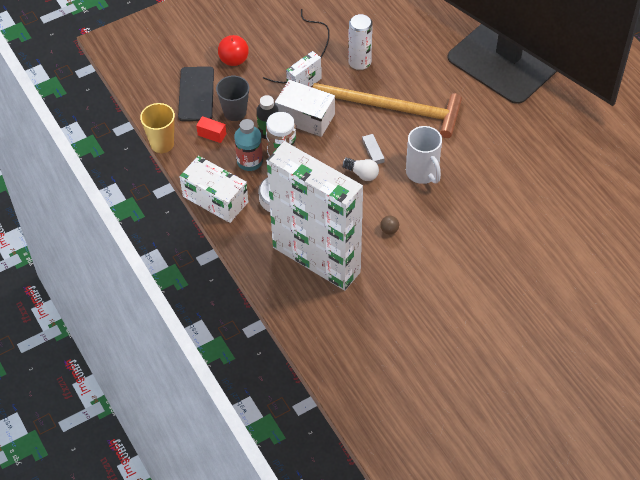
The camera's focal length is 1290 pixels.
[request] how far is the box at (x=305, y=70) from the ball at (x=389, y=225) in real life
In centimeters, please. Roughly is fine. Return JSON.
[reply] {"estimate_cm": 44}
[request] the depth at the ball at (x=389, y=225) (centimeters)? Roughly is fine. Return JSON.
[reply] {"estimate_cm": 268}
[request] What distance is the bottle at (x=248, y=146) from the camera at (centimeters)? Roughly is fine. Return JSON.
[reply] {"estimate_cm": 274}
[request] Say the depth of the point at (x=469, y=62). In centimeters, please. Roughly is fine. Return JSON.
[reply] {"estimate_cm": 297}
